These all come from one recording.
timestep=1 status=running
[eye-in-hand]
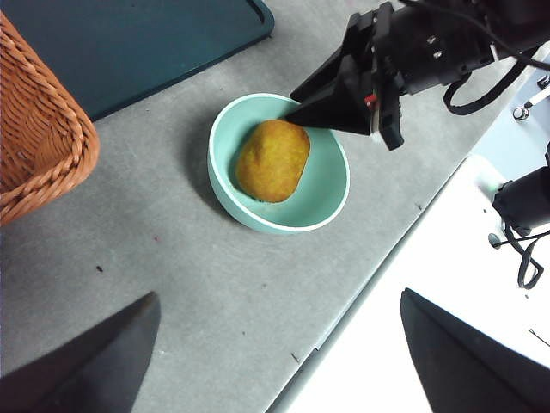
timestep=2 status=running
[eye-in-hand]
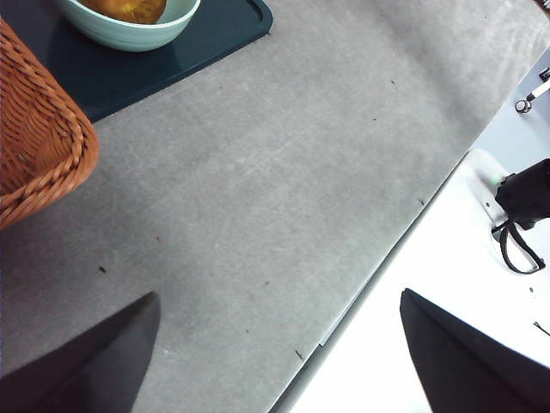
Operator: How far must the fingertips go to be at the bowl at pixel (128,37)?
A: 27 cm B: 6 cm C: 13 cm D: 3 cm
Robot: A: 27 cm
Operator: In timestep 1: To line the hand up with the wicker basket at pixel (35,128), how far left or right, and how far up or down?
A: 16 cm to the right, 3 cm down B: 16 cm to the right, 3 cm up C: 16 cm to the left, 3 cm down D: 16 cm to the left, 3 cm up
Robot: D: 16 cm to the left, 3 cm up
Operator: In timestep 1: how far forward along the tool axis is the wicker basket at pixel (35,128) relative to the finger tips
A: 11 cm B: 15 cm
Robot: B: 15 cm
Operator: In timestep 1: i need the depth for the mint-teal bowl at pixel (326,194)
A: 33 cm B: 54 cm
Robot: A: 33 cm
